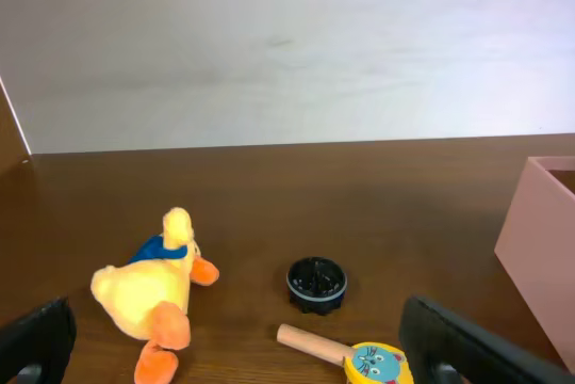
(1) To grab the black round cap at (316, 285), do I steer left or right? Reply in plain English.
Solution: In this image, the black round cap at (316, 285) sits on the gripper's right.
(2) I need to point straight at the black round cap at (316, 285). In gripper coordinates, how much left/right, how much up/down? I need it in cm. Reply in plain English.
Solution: To line the gripper up with the black round cap at (316, 285) in its own frame, it should move 6.7 cm to the right and 13.3 cm down.
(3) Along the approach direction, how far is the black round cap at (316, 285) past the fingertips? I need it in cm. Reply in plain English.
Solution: The approach depth from the fingertips to the black round cap at (316, 285) is about 16.5 cm.
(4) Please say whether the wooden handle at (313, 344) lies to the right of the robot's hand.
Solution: Yes
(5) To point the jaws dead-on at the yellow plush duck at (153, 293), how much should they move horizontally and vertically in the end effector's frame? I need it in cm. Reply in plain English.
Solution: To center the yellow plush duck at (153, 293) on the tool axis, the gripper moves 6.7 cm to the left and 11.6 cm down.
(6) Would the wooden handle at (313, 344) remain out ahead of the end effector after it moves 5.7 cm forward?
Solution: Yes
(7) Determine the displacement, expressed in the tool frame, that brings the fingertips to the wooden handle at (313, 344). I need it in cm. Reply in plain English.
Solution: In the end effector's own frame, reaching the wooden handle at (313, 344) takes a move of 5.6 cm to the right, 14.6 cm down and 11.4 cm forward.
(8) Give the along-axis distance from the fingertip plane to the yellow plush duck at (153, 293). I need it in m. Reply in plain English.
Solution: Along the gripper's pointing direction, the yellow plush duck at (153, 293) lies ahead of the fingertips by 0.135 m.
